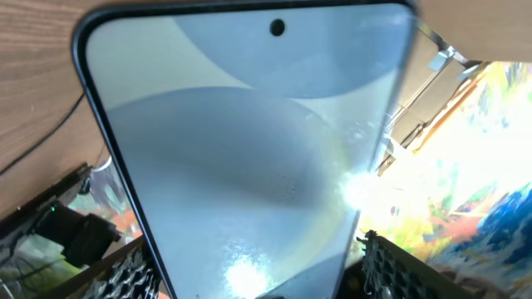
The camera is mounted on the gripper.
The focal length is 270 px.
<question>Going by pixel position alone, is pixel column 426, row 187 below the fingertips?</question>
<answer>No.</answer>
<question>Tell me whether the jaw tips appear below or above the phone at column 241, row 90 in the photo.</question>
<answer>In the photo, the jaw tips are below the phone at column 241, row 90.</answer>
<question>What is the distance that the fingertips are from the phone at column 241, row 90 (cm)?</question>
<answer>5.7cm in a straight line.</answer>
